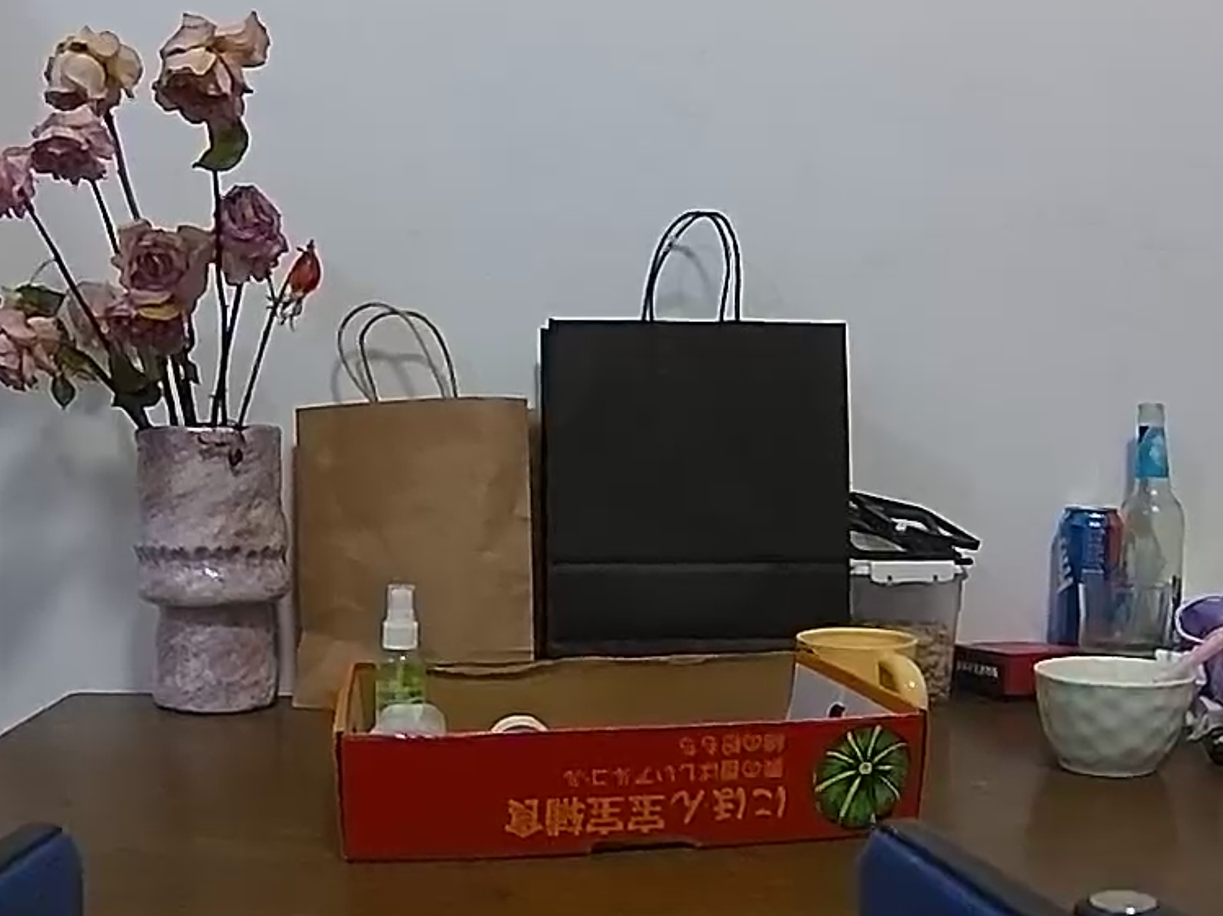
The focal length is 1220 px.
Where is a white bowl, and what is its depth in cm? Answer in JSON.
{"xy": [1111, 714], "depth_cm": 72.4}
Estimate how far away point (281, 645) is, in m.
1.08
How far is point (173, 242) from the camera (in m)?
0.89
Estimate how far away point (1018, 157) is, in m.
1.07
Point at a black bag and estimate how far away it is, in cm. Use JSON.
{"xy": [693, 441], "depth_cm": 99.0}
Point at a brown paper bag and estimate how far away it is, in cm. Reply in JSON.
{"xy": [420, 493], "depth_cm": 104.5}
